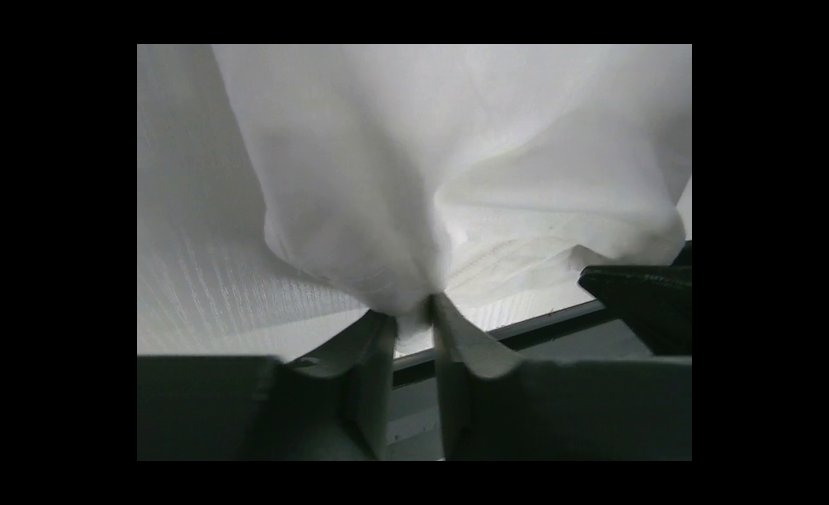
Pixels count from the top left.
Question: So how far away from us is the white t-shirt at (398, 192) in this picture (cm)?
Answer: 11.1

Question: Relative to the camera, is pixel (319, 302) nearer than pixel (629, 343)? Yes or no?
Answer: yes

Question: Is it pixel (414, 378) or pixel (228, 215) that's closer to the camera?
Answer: pixel (228, 215)

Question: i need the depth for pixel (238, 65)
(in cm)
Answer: 7.9

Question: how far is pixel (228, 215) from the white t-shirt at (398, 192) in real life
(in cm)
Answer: 5.2

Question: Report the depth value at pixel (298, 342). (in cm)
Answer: 14.7

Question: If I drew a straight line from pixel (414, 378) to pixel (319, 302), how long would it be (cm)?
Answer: 9.4

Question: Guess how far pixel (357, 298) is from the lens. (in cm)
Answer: 13.3

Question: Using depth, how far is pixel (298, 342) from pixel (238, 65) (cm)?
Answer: 10.7

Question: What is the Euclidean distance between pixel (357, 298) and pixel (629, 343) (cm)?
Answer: 26.3

